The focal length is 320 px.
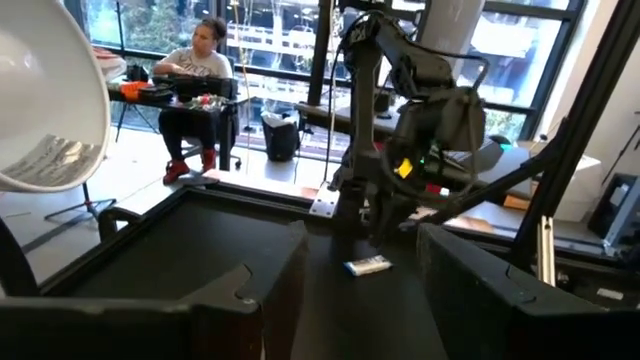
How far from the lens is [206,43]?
2.278 m

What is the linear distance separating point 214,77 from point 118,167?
4.068ft

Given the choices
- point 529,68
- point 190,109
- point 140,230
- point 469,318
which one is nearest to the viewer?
point 469,318

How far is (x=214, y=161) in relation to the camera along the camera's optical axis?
257.3cm

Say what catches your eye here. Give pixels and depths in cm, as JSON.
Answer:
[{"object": "table", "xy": [150, 98], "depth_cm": 186.0}]

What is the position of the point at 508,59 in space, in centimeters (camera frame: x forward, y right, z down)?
(295.2, 170.7, -113.8)

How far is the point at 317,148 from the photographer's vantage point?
10.646ft

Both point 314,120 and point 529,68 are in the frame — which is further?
point 529,68

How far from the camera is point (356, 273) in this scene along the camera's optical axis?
0.545 m

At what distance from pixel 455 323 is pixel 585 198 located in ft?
11.385

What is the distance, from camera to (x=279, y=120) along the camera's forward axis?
10.216ft

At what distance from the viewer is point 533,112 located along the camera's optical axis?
119.48 inches

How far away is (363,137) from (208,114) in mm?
1459

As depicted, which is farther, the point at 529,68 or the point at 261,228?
the point at 529,68

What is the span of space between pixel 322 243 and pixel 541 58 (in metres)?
3.269

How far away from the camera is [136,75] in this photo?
212.0 centimetres

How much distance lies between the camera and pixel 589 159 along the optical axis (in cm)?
271.0

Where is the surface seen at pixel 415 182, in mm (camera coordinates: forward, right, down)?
(441, 126, -1)
